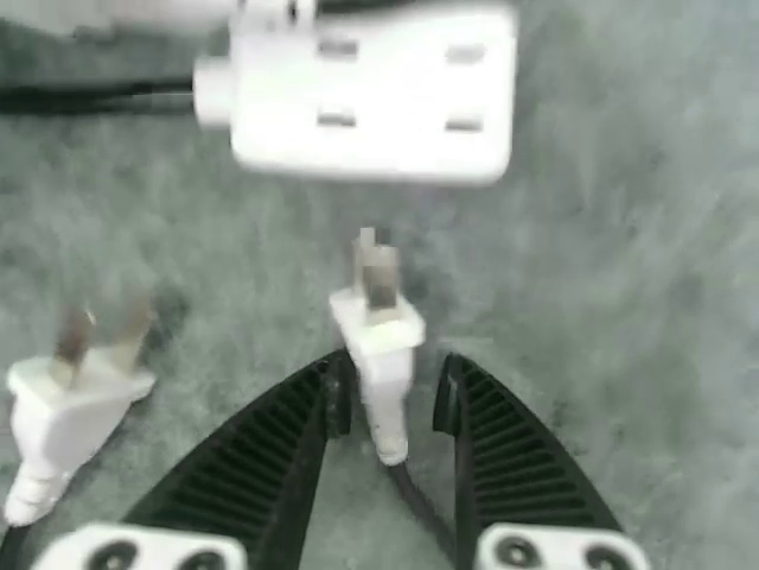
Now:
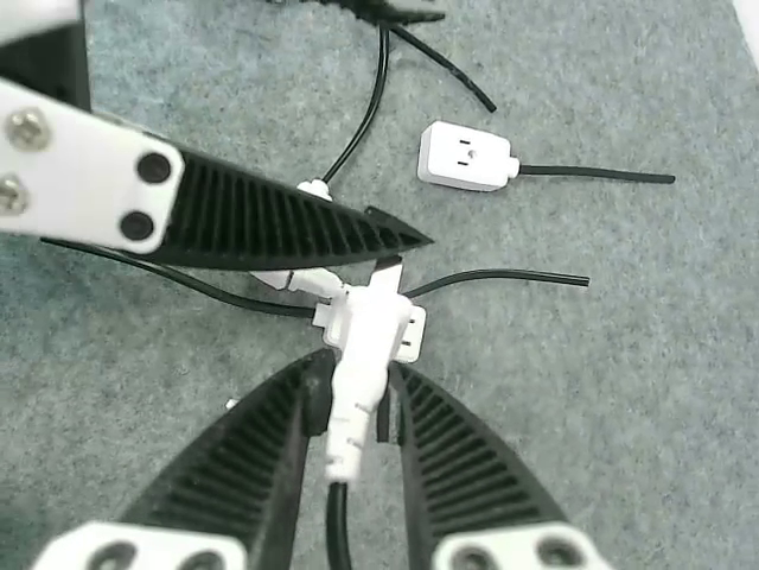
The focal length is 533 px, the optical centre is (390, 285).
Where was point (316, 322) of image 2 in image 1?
[201, 108]
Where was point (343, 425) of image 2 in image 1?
moved
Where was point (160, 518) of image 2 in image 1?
on the gripper
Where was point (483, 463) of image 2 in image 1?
on the gripper
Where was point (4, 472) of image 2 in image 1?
out of view
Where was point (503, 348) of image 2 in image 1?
[725, 89]
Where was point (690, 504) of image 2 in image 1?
out of view
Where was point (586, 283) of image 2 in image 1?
out of view
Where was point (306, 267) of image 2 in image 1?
moved
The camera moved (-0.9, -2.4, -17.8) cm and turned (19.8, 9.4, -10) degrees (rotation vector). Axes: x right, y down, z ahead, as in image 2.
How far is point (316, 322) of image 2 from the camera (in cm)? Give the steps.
Match in image 1: (201, 108)
Lens distortion: small
Without the rotation = (201, 108) rotated by (-19.8, -9.4, 10) degrees = (130, 255)
Parallax in x = 130 - 316 = -186 px
Pixels from centre = 130 - 390 = -260 px
Depth = (focal length * move right - pixels from centre * move ahead) / parallax = (533 * (-0.9) - (-260) * (-17.8)) / (-186) = (-479.7 - 4628) / (-186) = -5107.7 / (-186) = 27.5 cm
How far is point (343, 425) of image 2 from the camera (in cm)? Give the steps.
Match in image 1: it moved, so can't triangulate
Depth by eye: about 11.1 cm
